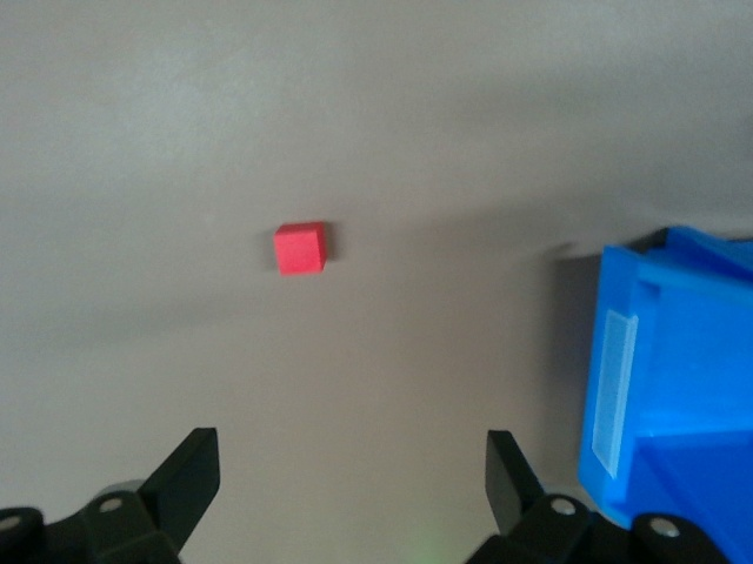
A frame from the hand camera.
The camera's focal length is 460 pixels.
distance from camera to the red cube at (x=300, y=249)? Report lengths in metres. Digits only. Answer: 0.364
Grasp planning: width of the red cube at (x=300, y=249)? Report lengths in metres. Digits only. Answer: 0.042
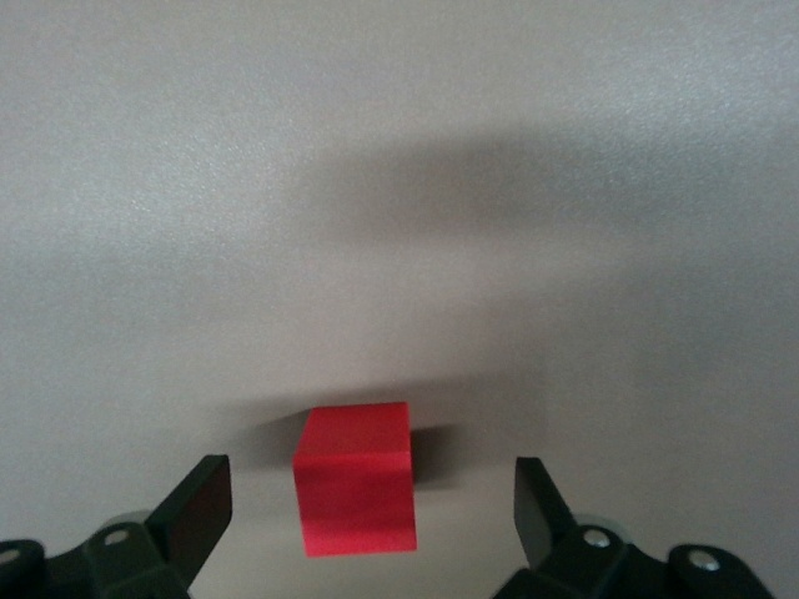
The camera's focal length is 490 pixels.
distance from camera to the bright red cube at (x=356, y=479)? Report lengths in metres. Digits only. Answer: 0.135
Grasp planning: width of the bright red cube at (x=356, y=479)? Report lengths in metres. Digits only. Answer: 0.033
